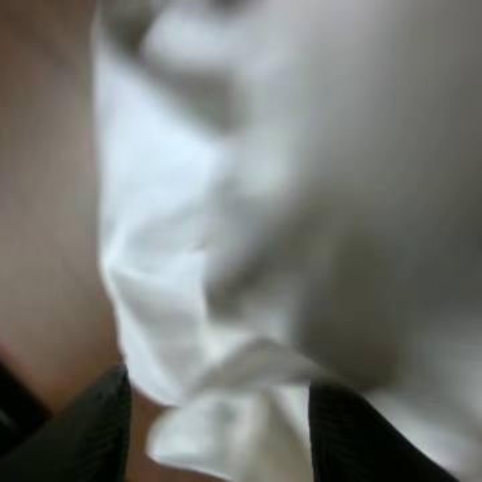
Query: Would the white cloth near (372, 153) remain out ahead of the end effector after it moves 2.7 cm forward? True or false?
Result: true
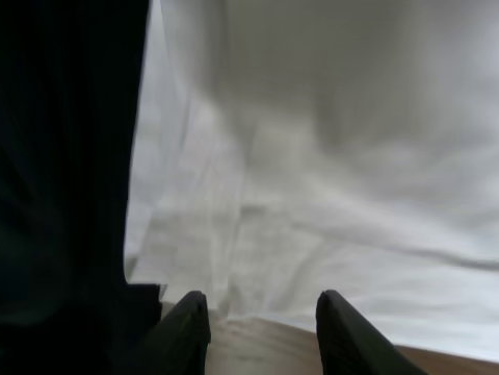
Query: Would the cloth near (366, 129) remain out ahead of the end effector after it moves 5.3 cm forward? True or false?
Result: true
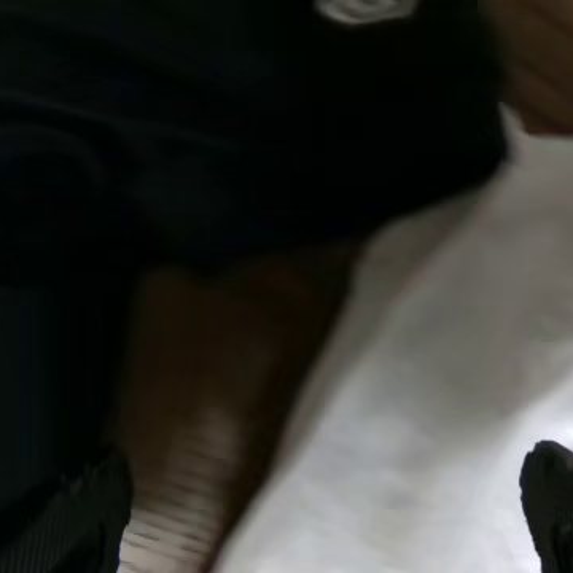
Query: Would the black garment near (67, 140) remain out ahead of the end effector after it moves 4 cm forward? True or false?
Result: false
